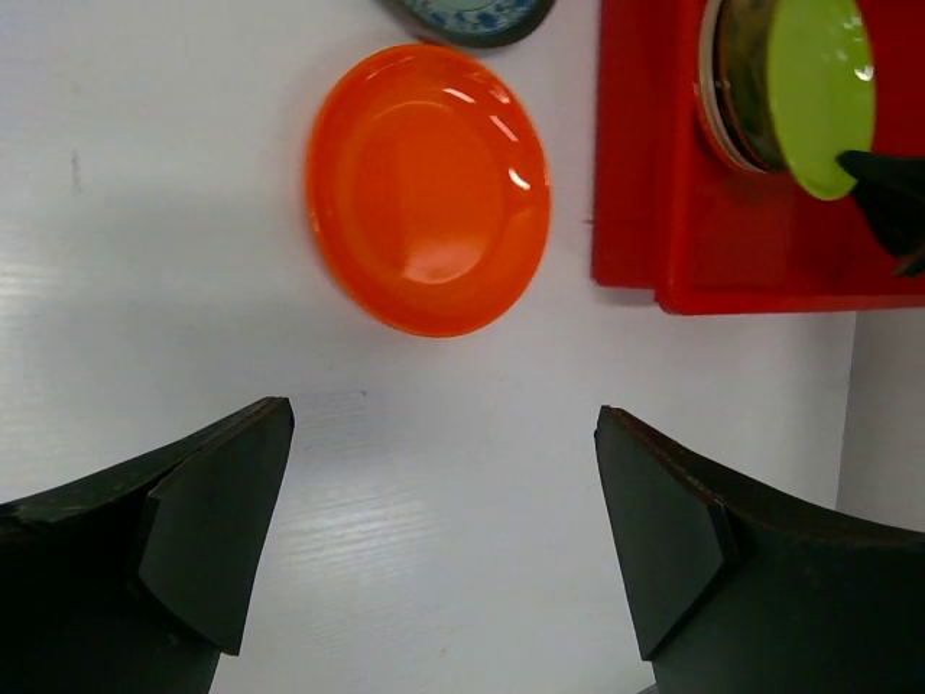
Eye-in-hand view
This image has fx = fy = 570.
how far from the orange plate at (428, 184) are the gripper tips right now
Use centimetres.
19.3 centimetres
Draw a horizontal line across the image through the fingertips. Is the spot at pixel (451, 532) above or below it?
Below
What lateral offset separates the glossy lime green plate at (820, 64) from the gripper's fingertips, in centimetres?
Right by 25.9 centimetres
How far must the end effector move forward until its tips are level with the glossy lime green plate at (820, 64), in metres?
0.334 metres
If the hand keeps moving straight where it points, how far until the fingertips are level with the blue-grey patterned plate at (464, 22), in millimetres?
253 millimetres
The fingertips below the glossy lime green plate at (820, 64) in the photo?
Yes
